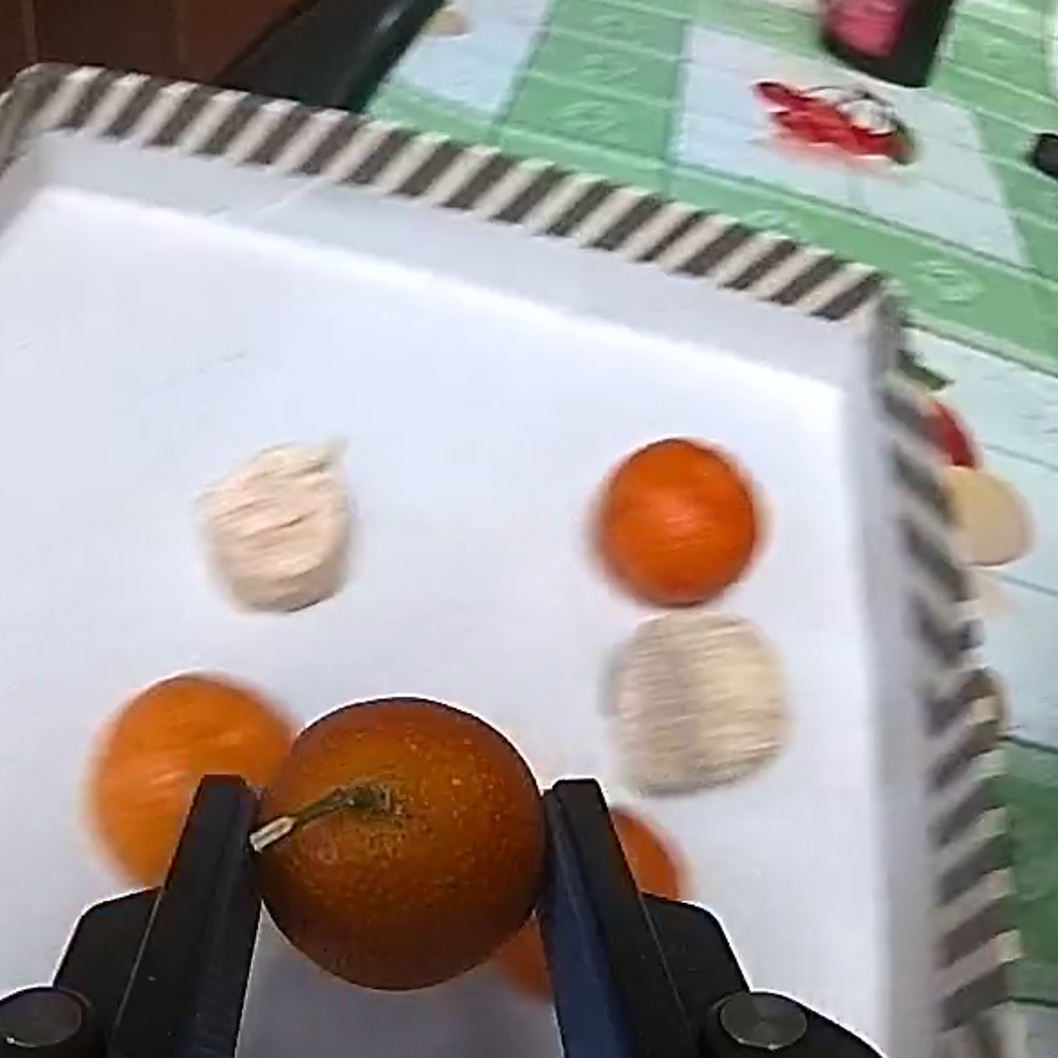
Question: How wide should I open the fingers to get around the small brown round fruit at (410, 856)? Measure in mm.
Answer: I'd say 29 millimetres.

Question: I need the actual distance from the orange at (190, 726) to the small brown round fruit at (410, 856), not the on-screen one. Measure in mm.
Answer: Roughly 57 millimetres.

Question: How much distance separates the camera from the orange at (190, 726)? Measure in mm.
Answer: About 156 millimetres from the camera.

